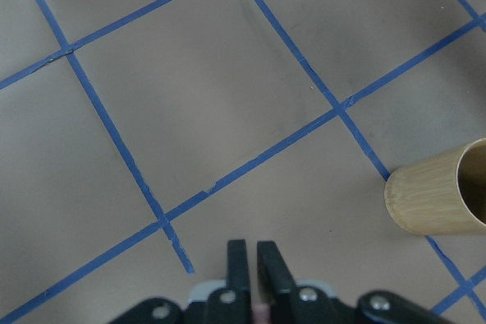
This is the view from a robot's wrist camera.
From the hand's current position, the bamboo cup seen at column 435, row 196 is to the right.
Along the tool axis, the bamboo cup seen at column 435, row 196 sits beyond the tool tip by 18 cm.
